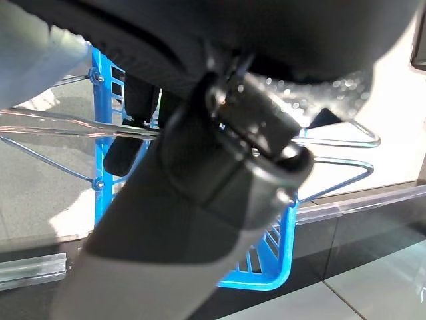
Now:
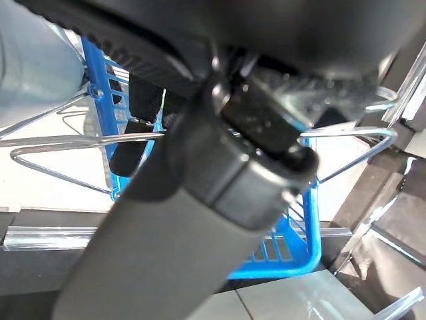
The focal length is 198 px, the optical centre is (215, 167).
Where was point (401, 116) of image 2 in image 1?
out of view
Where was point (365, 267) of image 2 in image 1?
out of view
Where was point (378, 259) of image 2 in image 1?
out of view
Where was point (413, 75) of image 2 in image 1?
out of view
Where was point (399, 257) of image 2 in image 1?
out of view
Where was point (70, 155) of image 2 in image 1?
hidden
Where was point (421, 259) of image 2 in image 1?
out of view
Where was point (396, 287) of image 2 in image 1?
out of view
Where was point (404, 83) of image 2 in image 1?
out of view
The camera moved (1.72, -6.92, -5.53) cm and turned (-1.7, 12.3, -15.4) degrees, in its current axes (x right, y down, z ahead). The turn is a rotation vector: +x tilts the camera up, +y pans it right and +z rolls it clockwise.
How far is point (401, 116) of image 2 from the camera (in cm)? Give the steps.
Match in image 1: out of view, so can't triangulate
Estimated depth ≈ 90.3 cm
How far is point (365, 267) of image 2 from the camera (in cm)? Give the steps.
Match in image 1: out of view, so can't triangulate
Estimated depth ≈ 132.9 cm
